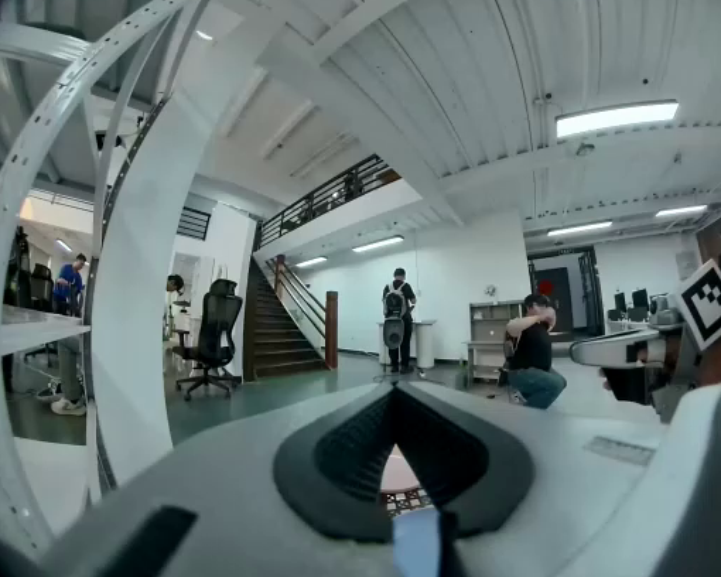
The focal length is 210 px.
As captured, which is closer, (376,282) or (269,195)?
(376,282)

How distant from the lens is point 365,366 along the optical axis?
3490mm

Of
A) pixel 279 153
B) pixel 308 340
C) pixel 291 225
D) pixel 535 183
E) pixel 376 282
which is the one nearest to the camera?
pixel 535 183

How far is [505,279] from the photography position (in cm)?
284.8

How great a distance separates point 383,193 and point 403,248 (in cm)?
144.3

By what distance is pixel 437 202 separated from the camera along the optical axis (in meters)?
2.639

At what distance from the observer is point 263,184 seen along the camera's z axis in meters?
6.796

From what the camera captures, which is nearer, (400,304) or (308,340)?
(400,304)

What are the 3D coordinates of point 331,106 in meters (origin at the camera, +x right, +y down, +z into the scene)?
(-0.256, -1.355, 1.304)

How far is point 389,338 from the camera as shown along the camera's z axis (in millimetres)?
2984

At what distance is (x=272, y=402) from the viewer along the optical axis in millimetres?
1899

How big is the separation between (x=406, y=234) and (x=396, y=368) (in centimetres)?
260.3

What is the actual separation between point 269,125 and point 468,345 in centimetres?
761.6

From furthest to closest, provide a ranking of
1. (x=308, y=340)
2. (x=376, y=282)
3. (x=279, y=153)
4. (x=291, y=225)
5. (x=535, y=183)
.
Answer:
(x=279, y=153)
(x=291, y=225)
(x=376, y=282)
(x=308, y=340)
(x=535, y=183)

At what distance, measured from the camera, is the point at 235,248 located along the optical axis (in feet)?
9.130

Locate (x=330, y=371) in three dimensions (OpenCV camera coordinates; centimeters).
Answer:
(-47.9, 126.4, 317.2)

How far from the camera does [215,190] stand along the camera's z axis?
19.677ft

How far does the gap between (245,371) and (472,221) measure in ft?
13.374

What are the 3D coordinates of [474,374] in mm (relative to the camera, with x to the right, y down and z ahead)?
(1764, 1383, 2958)

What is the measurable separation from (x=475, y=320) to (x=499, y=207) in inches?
75.24

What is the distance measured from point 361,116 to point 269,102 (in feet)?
17.443

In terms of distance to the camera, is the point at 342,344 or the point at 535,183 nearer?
the point at 535,183

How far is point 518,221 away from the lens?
2.745 m
